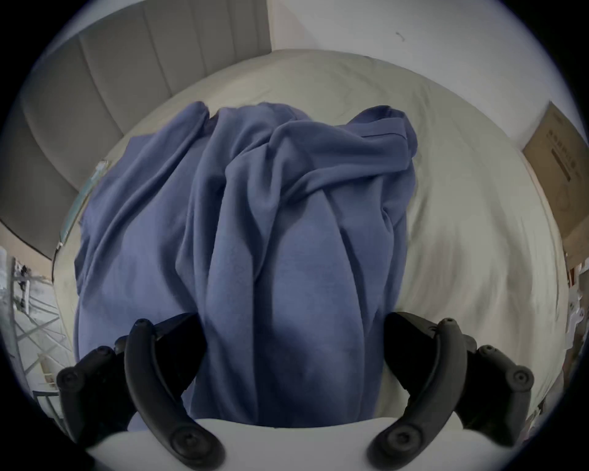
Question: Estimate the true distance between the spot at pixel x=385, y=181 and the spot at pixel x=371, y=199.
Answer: 2 cm

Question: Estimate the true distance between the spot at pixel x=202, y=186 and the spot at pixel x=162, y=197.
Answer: 4 cm

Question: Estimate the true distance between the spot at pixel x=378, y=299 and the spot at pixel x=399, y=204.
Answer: 6 cm

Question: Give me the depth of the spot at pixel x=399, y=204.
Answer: 9 cm

